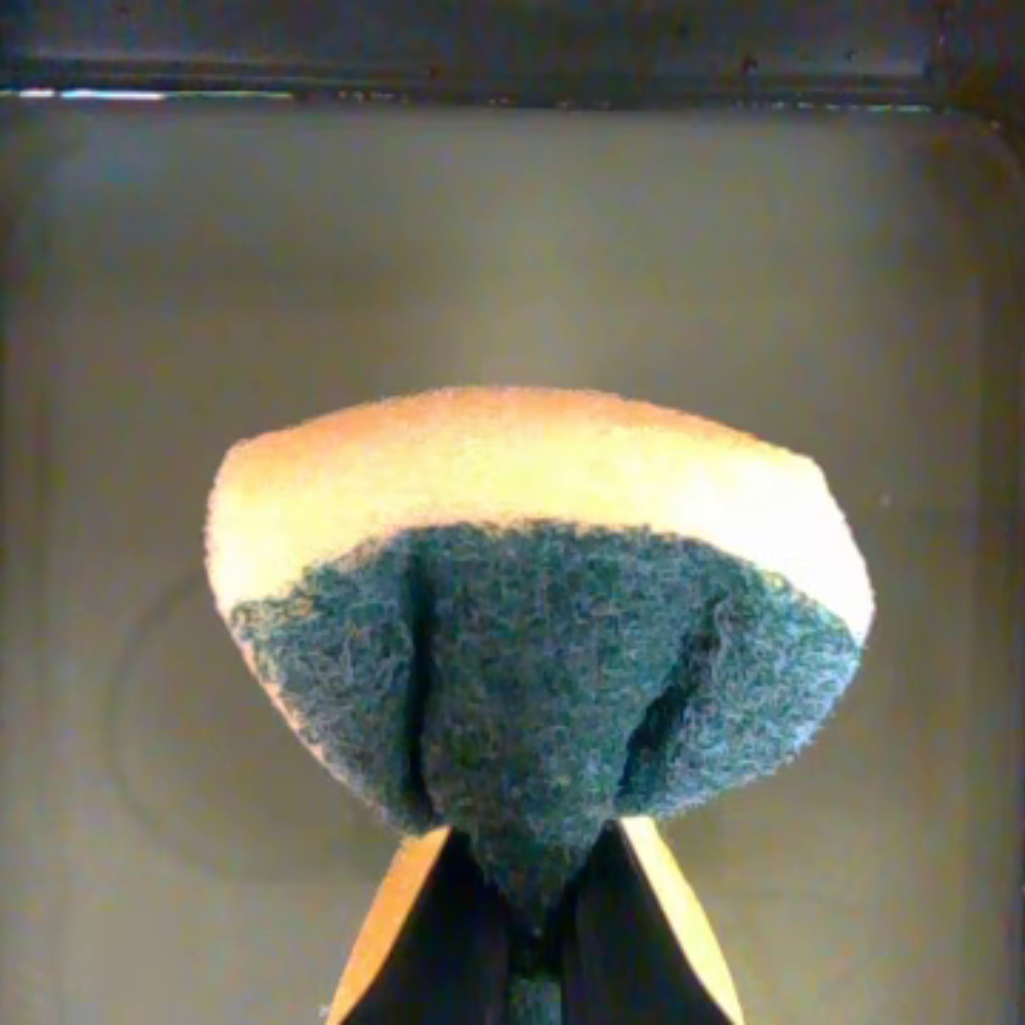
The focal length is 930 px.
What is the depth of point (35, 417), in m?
0.145
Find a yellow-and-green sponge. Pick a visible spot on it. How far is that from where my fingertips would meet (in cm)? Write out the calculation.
Where the fingertips would meet: pixel (538, 842), depth ≈ 9.5 cm
Yellow-and-green sponge: pixel (542, 616), depth ≈ 6.8 cm
Forward = object depth - fingertip depth = 6.8 - 9.5 = -2.7 cm
Right of the fingertips ≈ 0.1 cm
Down from the fingertips ≈ -2.6 cm
Distance = sqrt(forward^2 + right^2 + down^2) = sqrt((-2.7)^2 + 0.1^2 + (-2.6)^2) = 3.7 cm
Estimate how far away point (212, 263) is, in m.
0.145
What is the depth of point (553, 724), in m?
0.073
